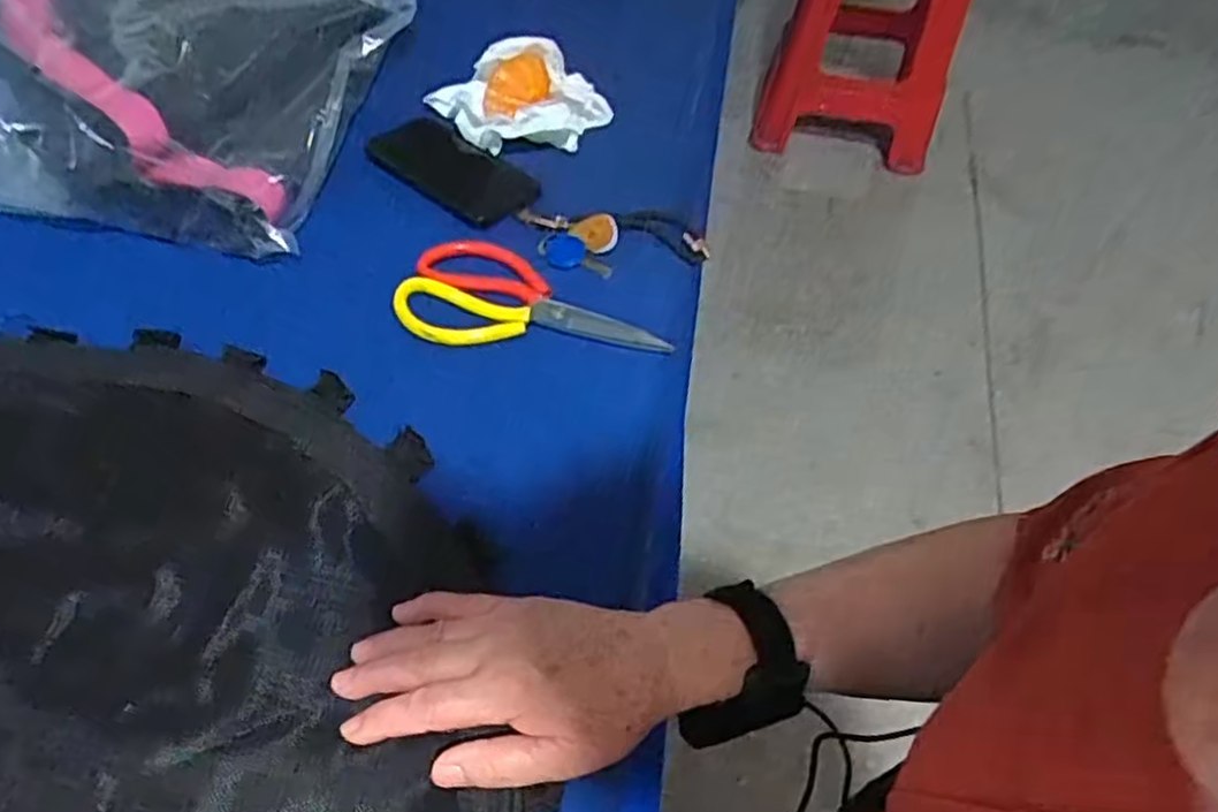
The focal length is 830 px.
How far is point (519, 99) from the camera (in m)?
0.740
